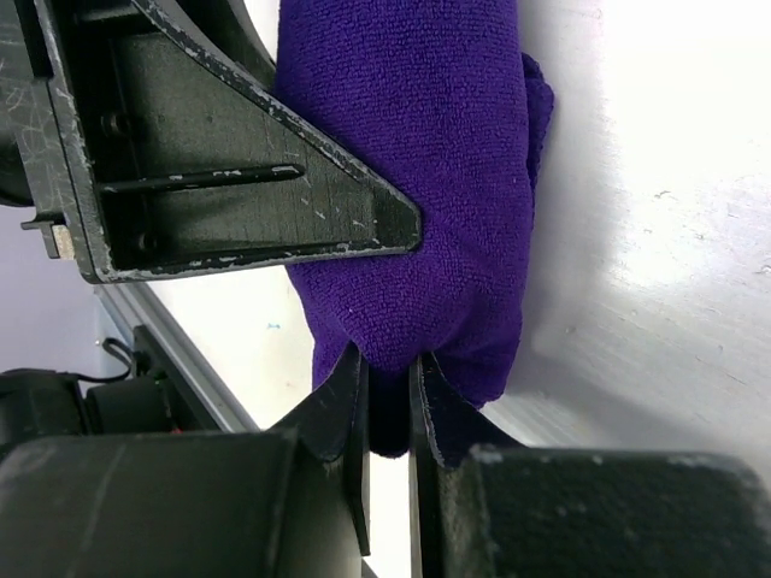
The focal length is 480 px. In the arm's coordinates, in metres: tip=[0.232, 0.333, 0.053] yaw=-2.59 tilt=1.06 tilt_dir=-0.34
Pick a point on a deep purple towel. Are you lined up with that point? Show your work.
Deep purple towel: pixel (424, 84)
Where the gripper would land if lowered straight down: (476, 334)
Gap right in the image ≈ 0.019 m (as if seen from straight overhead; perspective puts the point's pixel left of the landing spot)
Gap up in the image ≈ 0.075 m
Image right, in the arm's axes = (cos(yaw), sin(yaw)) = (cos(-2.59), sin(-2.59)) = (-0.852, -0.524)
Image up, in the arm's axes = (-sin(yaw), cos(yaw)) = (0.524, -0.852)
Move = gap right · image right + gap up · image up = 0.019 · (-0.852, -0.524) + 0.075 · (0.524, -0.852) = (0.023, -0.074) m
New position = tip + move = (0.232, 0.333) + (0.023, -0.074) = (0.255, 0.259) m
Length of the move = √(0.023² + (-0.074)²) = 0.077 m
Lined up (within 0.02 m)? 0.077 ≥ 0.02, so no
